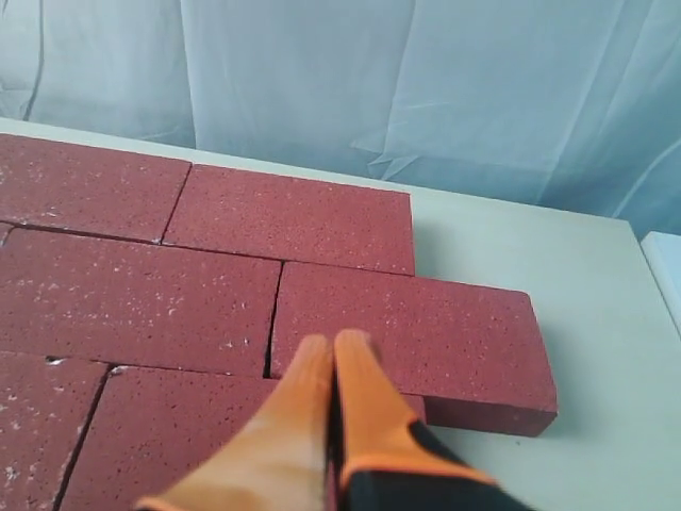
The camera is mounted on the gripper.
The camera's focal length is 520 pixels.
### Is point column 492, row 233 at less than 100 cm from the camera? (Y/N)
Y.

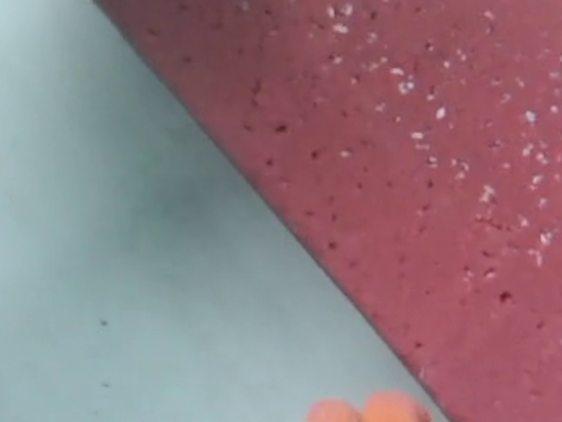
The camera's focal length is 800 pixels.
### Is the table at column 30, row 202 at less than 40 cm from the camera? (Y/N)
Y.

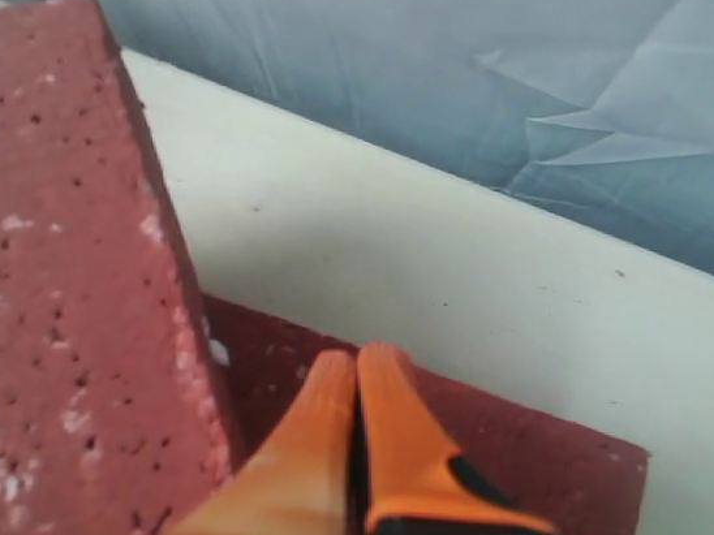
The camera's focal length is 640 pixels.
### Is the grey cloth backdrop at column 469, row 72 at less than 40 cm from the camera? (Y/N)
Y.

